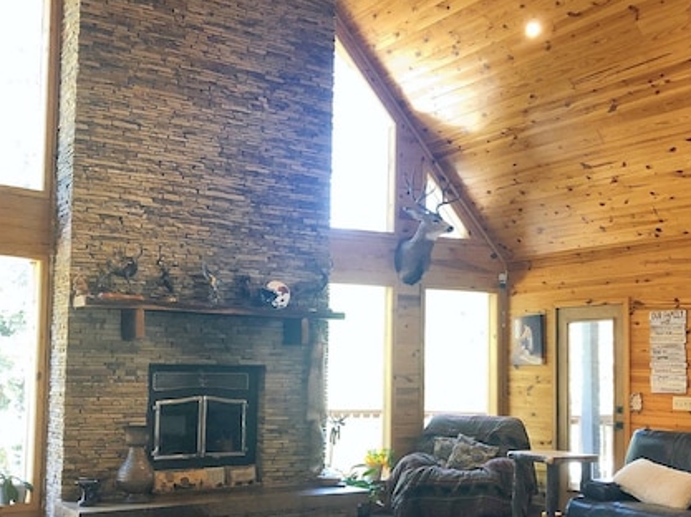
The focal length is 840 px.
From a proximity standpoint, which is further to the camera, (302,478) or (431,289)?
(431,289)

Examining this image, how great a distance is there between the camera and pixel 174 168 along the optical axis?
645 centimetres

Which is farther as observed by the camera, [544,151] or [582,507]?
[544,151]

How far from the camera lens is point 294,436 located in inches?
266

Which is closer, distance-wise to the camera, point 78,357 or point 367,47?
point 78,357

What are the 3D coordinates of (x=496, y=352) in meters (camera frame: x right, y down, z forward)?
(1.59, 0.99, 8.79)

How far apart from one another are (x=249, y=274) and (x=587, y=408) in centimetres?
359

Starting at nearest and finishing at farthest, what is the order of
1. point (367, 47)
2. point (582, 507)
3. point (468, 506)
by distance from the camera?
point (582, 507)
point (468, 506)
point (367, 47)

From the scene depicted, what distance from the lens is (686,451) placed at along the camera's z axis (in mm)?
5586

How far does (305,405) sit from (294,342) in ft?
1.72

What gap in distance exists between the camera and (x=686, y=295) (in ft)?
23.2

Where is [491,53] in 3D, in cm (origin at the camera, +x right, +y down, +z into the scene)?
(121, -169, 708)

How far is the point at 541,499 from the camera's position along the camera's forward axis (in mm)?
7982

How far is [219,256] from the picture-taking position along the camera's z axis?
6595mm

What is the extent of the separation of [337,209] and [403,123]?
112 centimetres

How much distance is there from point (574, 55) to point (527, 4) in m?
0.53

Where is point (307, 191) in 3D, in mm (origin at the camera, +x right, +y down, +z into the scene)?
(-320, -561, 7093)

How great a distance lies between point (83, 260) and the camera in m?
6.02

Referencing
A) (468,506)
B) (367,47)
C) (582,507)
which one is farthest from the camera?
(367,47)

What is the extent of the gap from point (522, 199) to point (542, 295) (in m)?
1.08

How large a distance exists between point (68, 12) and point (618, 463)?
5.98 m

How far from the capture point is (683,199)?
6.90 meters

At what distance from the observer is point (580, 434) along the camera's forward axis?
316 inches
